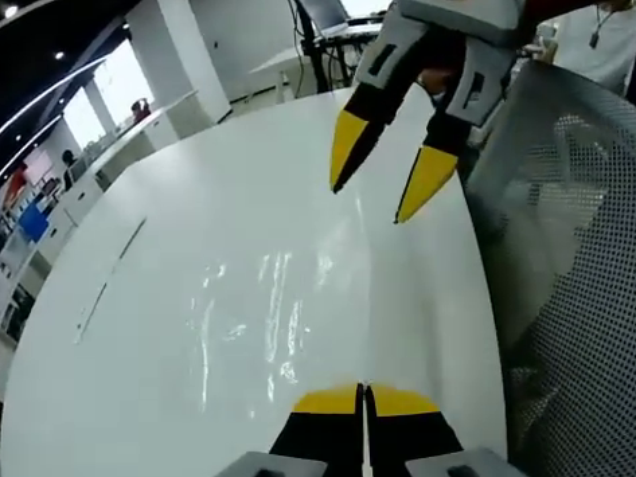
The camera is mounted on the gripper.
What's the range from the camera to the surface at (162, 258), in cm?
Approximately 39.5 centimeters.

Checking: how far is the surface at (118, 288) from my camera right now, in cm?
About 39.1 centimeters.

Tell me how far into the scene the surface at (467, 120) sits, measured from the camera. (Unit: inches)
Approximately 5.7 inches.

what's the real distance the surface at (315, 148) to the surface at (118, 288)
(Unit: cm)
Roughly 41.5 centimeters in a straight line.

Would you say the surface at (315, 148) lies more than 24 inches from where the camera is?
no

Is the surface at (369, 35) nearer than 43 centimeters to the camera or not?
no

